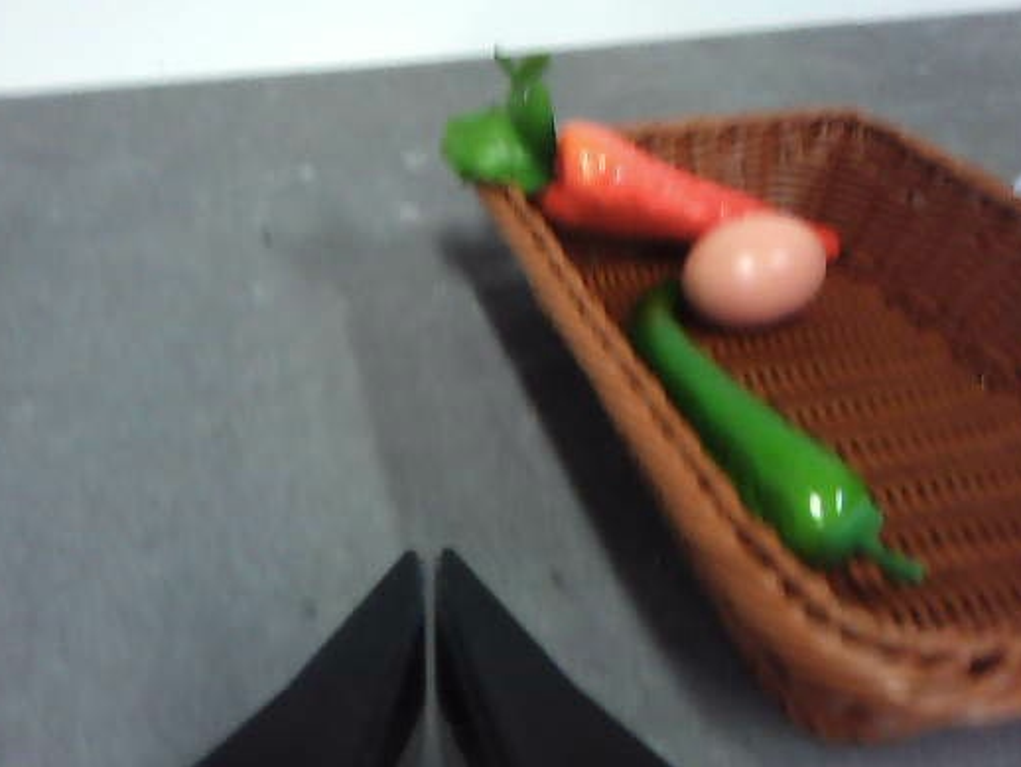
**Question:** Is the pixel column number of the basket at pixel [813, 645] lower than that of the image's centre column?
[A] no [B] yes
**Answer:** [A]

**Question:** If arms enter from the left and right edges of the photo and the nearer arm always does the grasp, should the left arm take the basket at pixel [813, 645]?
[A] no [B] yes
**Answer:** [A]

